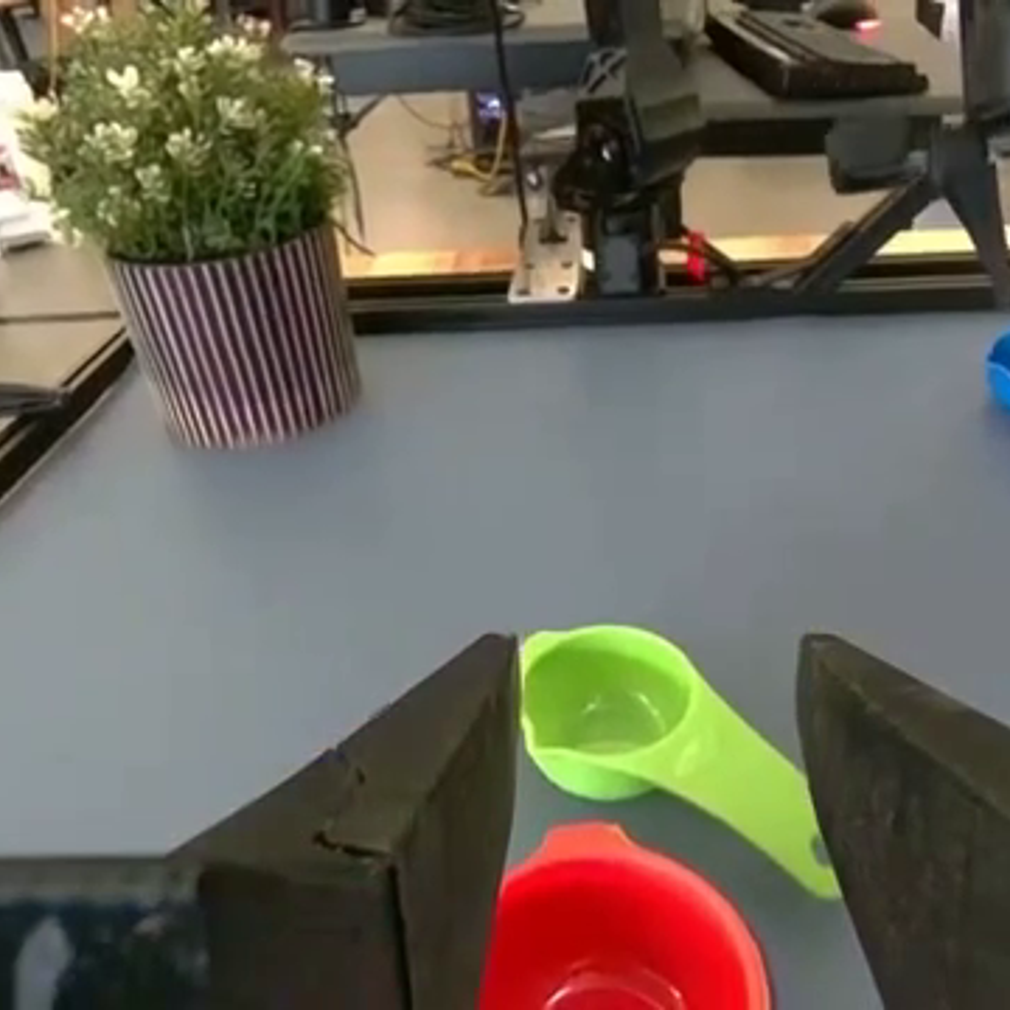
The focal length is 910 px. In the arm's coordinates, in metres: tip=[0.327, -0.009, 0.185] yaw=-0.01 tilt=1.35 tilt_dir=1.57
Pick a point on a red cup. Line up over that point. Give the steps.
Red cup: at (613, 927)
Going straight down, the gripper lands: below the picture
Gap right in the picture: about -0.009 m
Gap up in the picture: about 0.065 m
Picture right, in the arm's axes = (cos(yaw), sin(yaw)) = (cos(-0.01), sin(-0.01)) = (1.000, -0.010)
Picture up, in the arm's axes = (-sin(yaw), cos(yaw)) = (0.010, 1.000)
Move = gap right * picture right + gap up * picture up = -0.009 * (1.000, -0.010) + 0.065 * (0.010, 1.000) = (-0.008, 0.065) m
Goal = tip + move = (0.327, -0.009) + (-0.008, 0.065) = (0.319, 0.056) m
Distance to move = sqrt((-0.008)^2 + 0.065^2) = 0.065 m
Already lined up (within 0.02 m)? 0.065 >= 0.02, so no
